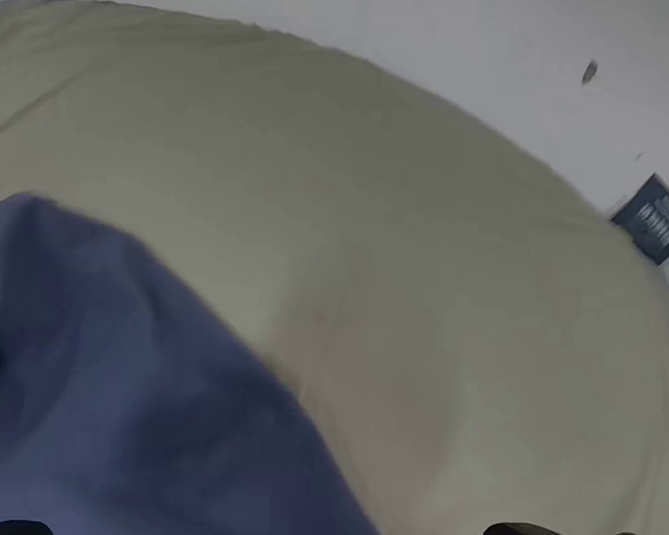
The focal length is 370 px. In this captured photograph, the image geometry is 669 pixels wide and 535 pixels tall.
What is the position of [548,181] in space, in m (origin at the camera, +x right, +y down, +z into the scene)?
(0.329, -0.145, 0.517)

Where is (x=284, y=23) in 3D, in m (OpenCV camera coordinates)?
(-0.070, -0.461, 0.606)

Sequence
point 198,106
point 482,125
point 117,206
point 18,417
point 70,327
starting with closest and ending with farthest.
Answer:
point 18,417 < point 70,327 < point 117,206 < point 198,106 < point 482,125

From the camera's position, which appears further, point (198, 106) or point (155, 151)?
point (198, 106)

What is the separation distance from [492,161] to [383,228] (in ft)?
0.899

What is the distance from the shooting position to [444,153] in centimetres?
41.1

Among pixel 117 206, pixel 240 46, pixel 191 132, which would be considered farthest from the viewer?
pixel 240 46

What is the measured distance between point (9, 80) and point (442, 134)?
51.7 cm

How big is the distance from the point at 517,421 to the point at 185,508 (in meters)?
0.209

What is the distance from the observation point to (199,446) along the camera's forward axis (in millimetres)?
141

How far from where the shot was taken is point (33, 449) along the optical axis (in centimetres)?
11.0

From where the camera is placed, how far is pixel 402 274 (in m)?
0.257

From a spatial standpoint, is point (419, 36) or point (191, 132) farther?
point (419, 36)

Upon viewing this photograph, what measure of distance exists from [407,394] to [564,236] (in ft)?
1.120

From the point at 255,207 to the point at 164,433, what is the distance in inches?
6.38

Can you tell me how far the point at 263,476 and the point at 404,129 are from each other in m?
0.387

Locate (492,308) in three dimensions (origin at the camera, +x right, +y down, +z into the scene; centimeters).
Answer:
(12.3, 2.6, 27.2)

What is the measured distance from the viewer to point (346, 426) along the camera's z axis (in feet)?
0.580

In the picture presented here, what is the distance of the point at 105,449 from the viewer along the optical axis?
11.6cm

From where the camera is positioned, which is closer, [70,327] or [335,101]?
[70,327]

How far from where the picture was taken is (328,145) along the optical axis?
333 mm

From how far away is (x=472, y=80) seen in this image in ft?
1.951

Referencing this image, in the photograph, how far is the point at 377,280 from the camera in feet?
0.805
